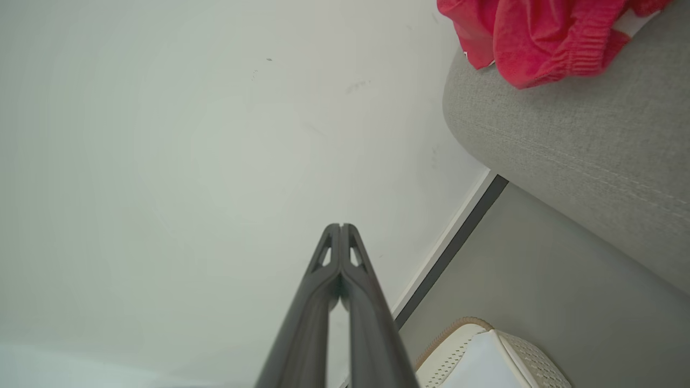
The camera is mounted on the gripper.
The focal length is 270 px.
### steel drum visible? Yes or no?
no

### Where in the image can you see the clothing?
<539, 37>

